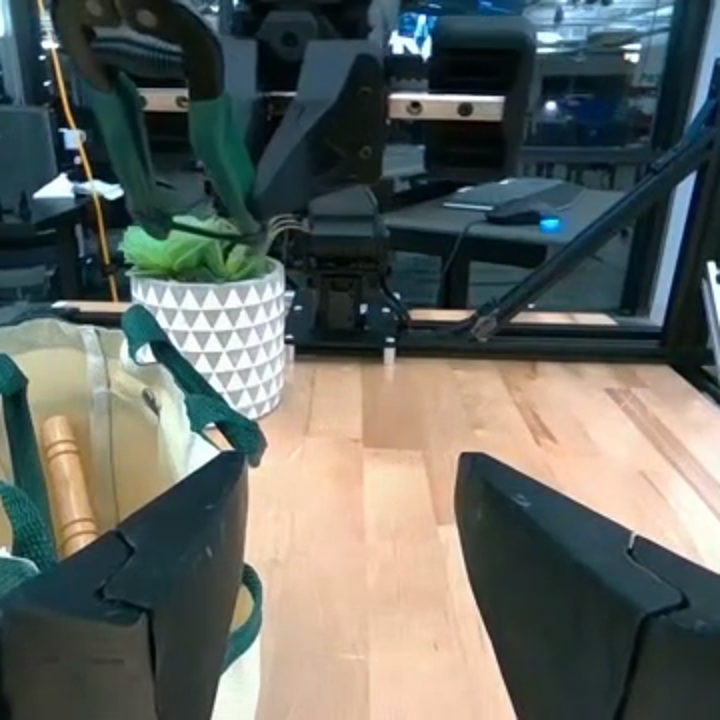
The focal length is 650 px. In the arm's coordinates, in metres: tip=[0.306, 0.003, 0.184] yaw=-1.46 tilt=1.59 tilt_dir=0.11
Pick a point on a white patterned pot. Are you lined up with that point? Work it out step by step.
White patterned pot: at (219, 319)
Spot straight below the gripper: below the image
Gap right in the image ~ -0.067 m
Gap up in the image ~ 0.407 m
Image right, in the arm's axes = (cos(yaw), sin(yaw)) = (cos(-1.46), sin(-1.46)) = (0.111, -0.994)
Image up, in the arm's axes = (-sin(yaw), cos(yaw)) = (0.994, 0.111)
Move = gap right * image right + gap up * image up = -0.067 * (0.111, -0.994) + 0.407 * (0.994, 0.111) = (0.397, 0.112) m
New position = tip + move = (0.306, 0.003) + (0.397, 0.112) = (0.703, 0.115) m
Length of the move = sqrt(0.397**2 + 0.112**2) = 0.412 m
Lined up (within 0.02 m)? 0.412 >= 0.02, so no
